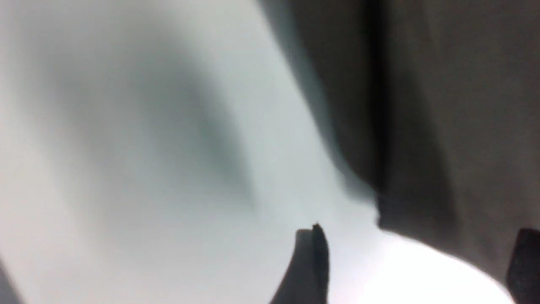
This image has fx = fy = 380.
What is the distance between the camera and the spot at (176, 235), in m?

Roughly 0.178 metres

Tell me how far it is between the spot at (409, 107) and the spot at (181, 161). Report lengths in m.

Roughly 0.104 metres

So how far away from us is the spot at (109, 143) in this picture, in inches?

Roughly 6.5 inches

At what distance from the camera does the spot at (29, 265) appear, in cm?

Roughly 17.4 centimetres

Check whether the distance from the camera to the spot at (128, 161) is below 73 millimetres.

No

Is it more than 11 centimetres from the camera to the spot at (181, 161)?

Yes

